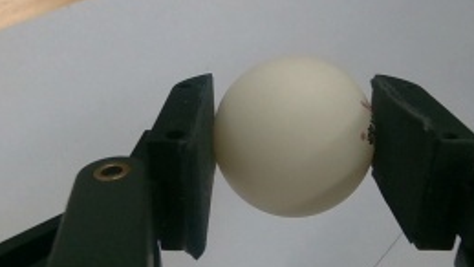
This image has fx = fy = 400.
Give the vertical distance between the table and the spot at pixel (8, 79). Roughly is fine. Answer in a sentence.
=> It's 0 millimetres up.
